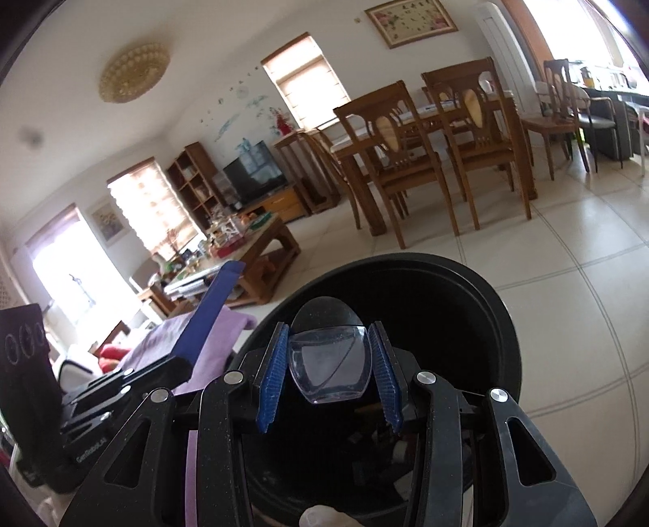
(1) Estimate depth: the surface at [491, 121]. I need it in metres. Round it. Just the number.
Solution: 1.00
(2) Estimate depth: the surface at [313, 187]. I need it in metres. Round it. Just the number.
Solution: 3.31
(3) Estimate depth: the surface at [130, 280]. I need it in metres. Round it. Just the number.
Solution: 2.92
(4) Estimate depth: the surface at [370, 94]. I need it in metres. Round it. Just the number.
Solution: 1.04
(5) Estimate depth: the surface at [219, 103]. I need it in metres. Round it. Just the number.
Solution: 3.07
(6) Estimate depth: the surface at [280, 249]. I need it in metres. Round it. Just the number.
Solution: 2.45
